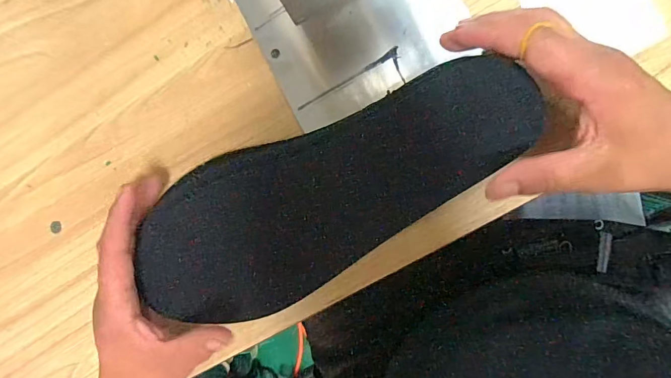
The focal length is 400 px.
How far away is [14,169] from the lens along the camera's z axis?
0.34 m

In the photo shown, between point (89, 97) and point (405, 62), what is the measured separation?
264mm

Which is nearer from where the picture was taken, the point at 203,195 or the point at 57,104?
the point at 203,195

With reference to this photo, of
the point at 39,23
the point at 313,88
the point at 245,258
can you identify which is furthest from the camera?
the point at 39,23

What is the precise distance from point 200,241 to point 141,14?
19.7 cm

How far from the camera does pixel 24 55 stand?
34.5 cm

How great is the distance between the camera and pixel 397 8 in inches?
11.79

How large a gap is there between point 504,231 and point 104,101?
1.405ft

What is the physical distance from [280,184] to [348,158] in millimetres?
52

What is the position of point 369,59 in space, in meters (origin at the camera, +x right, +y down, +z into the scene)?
(0.025, -0.097, 0.302)

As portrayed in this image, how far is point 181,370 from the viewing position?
25.3 centimetres

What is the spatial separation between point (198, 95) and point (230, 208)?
0.334 ft

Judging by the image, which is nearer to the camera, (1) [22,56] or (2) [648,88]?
(2) [648,88]

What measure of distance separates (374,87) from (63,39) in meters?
0.27

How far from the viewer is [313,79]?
12.12 inches

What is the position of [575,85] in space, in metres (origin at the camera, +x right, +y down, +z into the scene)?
(0.124, -0.053, 0.209)

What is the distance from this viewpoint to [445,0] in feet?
0.96

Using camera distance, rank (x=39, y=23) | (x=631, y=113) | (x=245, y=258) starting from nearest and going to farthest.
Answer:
(x=631, y=113) → (x=245, y=258) → (x=39, y=23)

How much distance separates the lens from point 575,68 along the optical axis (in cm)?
20.7

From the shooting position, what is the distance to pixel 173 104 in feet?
1.06

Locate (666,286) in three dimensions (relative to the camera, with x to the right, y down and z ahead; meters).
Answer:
(0.356, 0.104, 0.436)

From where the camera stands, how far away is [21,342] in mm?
344
